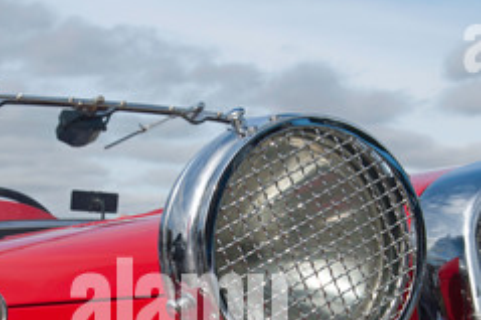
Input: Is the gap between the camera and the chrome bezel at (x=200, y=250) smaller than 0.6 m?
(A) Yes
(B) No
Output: B
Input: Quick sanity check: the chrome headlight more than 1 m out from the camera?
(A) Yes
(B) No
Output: A
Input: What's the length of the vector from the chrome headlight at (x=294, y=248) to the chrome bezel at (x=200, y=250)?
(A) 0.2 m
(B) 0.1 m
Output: B
